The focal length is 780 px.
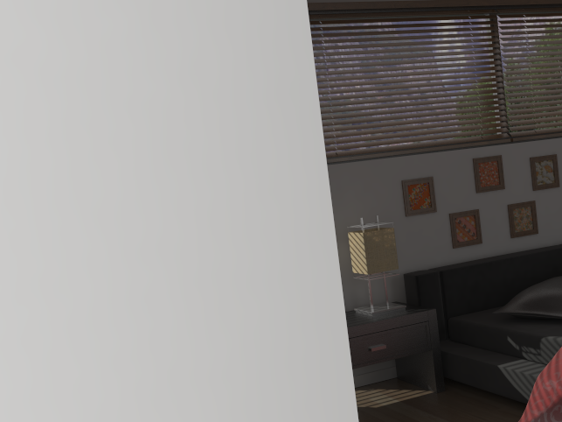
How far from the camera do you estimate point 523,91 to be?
4.97 meters

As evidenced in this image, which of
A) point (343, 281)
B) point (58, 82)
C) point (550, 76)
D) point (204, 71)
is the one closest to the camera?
point (58, 82)

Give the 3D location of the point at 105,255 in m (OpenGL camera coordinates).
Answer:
(-0.09, -0.02, -0.42)

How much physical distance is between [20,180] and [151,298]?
0.09 m

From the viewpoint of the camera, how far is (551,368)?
314 centimetres

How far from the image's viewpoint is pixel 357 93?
454cm

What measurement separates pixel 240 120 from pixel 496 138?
15.2 ft

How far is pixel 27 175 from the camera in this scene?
0.40m

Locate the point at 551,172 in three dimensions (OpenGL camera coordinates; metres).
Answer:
(1.63, 0.24, -4.62)

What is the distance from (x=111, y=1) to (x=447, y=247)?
4.08 metres

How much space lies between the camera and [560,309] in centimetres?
362

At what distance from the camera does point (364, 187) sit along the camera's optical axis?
4.17 m

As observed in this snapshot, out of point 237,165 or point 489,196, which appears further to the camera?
point 489,196

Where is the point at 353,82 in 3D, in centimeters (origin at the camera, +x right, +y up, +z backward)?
(42, 73, -448)

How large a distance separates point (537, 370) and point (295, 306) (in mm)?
3117

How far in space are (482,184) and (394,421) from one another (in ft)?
5.32

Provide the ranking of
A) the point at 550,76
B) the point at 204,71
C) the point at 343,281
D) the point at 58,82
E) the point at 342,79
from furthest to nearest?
1. the point at 550,76
2. the point at 342,79
3. the point at 343,281
4. the point at 204,71
5. the point at 58,82

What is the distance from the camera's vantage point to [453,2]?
15.4 feet

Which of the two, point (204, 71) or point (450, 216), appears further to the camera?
point (450, 216)

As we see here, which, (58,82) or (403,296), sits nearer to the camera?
(58,82)

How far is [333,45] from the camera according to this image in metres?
4.44

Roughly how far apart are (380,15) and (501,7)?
89 centimetres

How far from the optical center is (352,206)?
414cm
